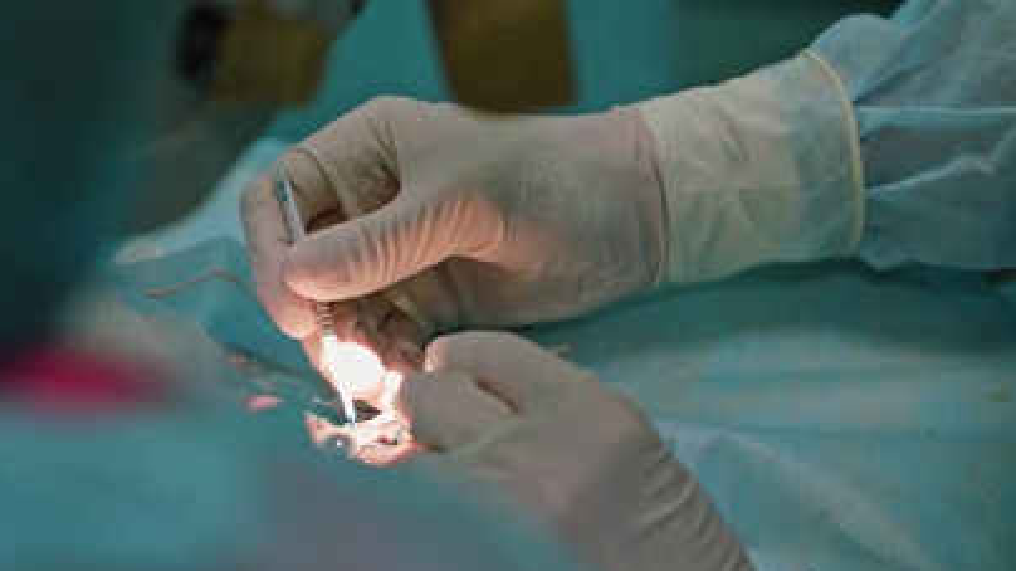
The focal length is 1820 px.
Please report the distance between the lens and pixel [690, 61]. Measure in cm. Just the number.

76.6

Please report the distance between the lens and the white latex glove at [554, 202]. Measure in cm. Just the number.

70.8

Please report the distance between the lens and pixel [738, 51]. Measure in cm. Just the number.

76.7

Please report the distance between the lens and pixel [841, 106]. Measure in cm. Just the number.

73.5

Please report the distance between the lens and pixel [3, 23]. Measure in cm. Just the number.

46.4

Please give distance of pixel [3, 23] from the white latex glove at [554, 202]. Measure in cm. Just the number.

29.1

